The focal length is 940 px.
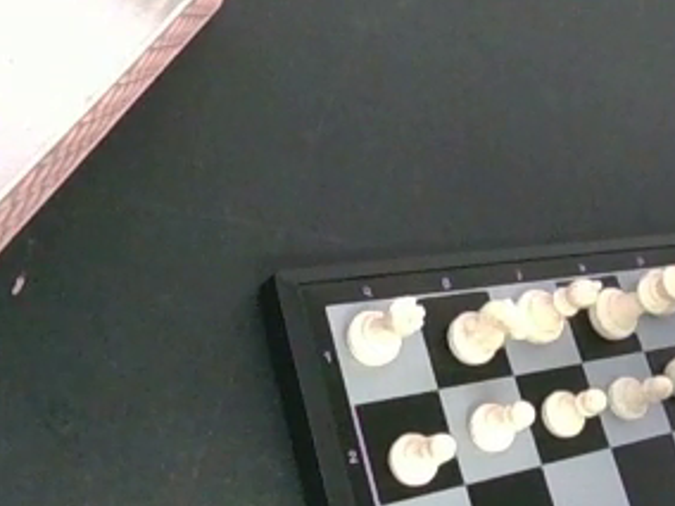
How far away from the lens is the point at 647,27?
1.504ft

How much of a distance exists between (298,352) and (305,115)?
9.9 centimetres

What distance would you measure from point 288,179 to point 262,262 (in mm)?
35

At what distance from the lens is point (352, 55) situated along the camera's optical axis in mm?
367

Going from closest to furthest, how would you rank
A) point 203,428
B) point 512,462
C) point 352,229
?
1. point 203,428
2. point 512,462
3. point 352,229

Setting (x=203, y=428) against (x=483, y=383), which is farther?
(x=483, y=383)

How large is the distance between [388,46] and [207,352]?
15.5 centimetres

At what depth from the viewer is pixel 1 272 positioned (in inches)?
10.88

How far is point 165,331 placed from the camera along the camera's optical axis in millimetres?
289

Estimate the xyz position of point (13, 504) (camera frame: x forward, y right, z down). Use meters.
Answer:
(0.253, -0.086, 0.067)

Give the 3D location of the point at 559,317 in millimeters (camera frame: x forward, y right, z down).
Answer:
(323, 78, 22)

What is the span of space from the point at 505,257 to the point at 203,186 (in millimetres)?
112

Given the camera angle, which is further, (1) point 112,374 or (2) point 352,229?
(2) point 352,229

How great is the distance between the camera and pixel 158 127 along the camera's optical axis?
317 millimetres

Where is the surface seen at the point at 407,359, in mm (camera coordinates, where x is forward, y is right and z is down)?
(303, 23, 35)

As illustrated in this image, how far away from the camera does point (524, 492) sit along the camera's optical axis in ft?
0.989

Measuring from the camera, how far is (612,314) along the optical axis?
0.336 metres

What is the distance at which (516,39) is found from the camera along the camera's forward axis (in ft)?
1.350

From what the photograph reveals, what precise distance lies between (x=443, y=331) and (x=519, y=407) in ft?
0.129

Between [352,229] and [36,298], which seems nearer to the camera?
[36,298]

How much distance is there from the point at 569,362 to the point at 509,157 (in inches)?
3.70

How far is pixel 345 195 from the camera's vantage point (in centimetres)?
33.8

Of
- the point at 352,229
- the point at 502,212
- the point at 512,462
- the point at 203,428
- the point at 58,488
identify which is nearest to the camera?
the point at 58,488
